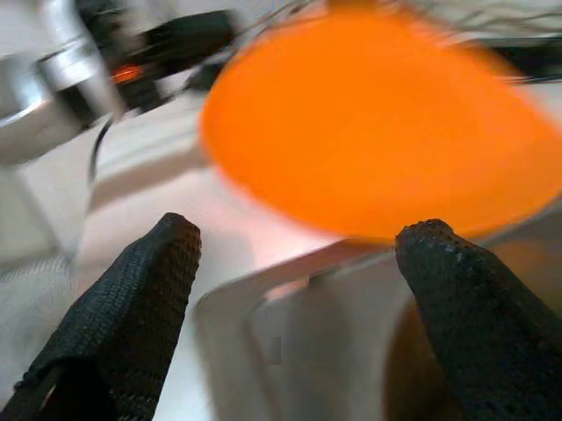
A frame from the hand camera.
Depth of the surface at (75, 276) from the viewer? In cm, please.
20.5
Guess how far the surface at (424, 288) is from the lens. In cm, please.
8.6
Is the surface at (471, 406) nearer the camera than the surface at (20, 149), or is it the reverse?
surface at (471, 406)
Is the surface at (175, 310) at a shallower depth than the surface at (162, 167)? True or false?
True
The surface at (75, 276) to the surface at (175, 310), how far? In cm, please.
16.0
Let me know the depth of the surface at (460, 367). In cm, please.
7.2
